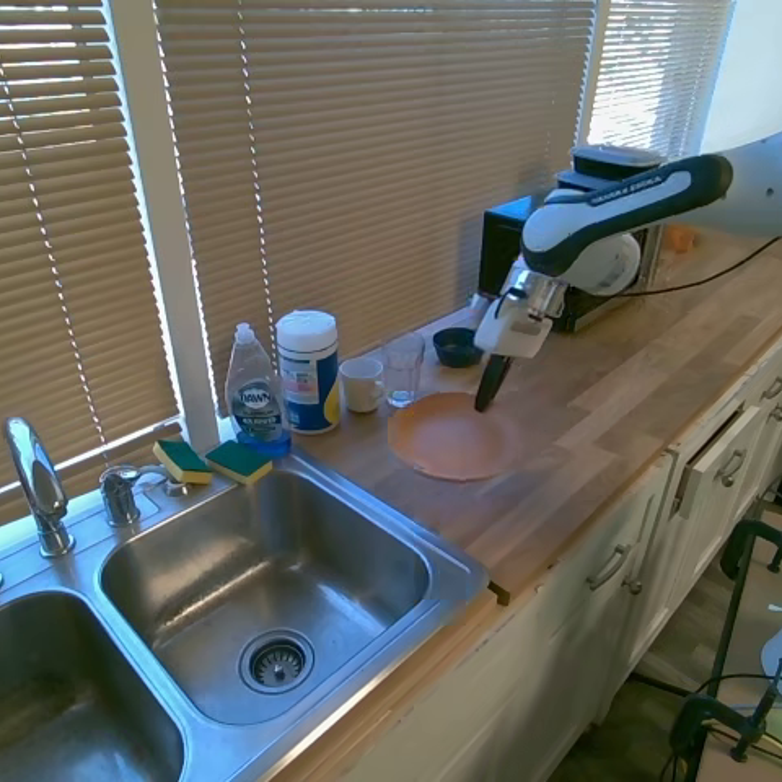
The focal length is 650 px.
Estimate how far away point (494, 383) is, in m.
1.03
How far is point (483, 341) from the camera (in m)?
0.95
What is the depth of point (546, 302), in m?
0.97
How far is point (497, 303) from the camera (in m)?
0.94
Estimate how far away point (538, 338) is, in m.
1.07
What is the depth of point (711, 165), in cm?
71.2
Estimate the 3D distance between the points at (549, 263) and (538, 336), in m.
0.24
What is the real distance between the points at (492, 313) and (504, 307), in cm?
1.9
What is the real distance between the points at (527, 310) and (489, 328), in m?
0.08
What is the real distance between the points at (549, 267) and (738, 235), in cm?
21.3
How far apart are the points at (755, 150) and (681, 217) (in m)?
0.09
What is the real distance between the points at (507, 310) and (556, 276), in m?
0.09
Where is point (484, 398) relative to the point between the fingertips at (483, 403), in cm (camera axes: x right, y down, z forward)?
0.0, -0.8, -1.2
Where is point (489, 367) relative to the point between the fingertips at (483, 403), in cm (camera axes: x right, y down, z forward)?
0.5, -5.7, -2.6
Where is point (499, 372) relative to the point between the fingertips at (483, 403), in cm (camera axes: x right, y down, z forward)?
1.9, -4.9, -3.5
